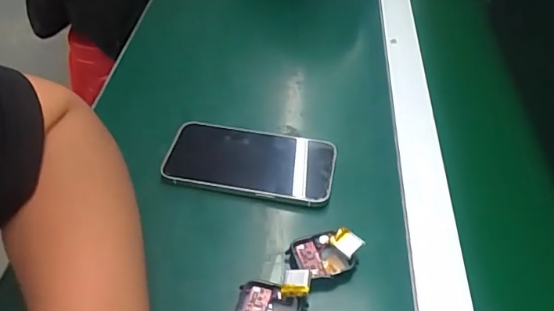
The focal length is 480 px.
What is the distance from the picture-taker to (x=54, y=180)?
11.68 inches

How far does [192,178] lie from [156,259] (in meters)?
0.08

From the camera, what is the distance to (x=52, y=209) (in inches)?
11.23

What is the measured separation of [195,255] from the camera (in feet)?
1.18

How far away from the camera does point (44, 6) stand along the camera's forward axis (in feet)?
3.62

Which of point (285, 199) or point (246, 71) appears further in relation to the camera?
point (246, 71)

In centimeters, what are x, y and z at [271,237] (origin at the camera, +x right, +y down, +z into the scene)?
(-0.5, 6.3, 37.3)

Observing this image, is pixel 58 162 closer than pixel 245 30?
Yes

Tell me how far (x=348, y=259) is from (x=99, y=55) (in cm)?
99.6

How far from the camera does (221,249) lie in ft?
1.19

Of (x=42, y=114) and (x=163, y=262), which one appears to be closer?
(x=42, y=114)

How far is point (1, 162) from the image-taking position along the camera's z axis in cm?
29.0

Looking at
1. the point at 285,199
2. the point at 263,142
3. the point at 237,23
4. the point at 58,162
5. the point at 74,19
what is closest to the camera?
the point at 58,162

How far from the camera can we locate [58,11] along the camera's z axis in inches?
43.11

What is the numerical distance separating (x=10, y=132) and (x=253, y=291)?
18.6 centimetres

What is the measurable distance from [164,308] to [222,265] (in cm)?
5.0

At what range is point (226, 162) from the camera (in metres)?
0.42

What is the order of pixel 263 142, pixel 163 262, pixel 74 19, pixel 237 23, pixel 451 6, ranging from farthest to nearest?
pixel 451 6
pixel 74 19
pixel 237 23
pixel 263 142
pixel 163 262

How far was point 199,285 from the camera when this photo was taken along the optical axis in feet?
1.12

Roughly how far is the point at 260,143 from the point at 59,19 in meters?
0.90

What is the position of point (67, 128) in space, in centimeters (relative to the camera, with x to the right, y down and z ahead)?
(-14.0, -1.8, 32.3)

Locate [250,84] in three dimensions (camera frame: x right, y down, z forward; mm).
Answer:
(-44, -118, 791)

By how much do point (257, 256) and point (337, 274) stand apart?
62mm
